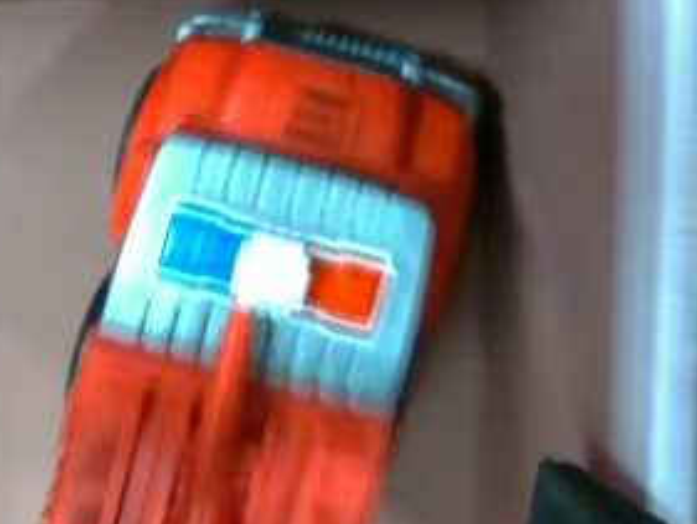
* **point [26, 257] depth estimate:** 17.9 centimetres.
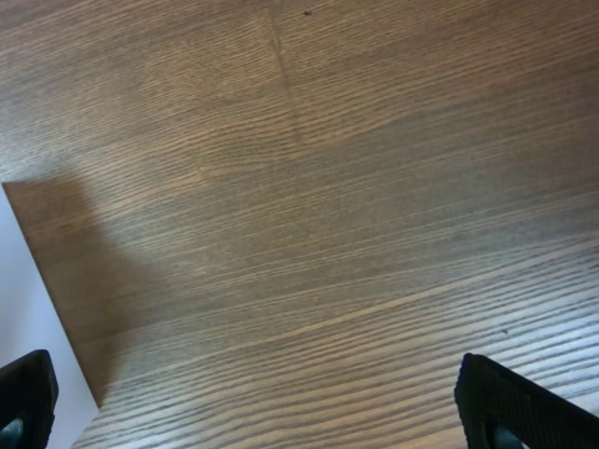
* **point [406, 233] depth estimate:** 29.6 centimetres.
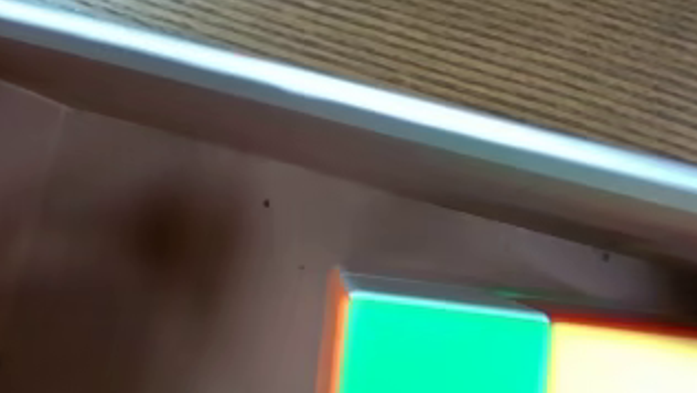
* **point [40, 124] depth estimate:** 13.5 centimetres.
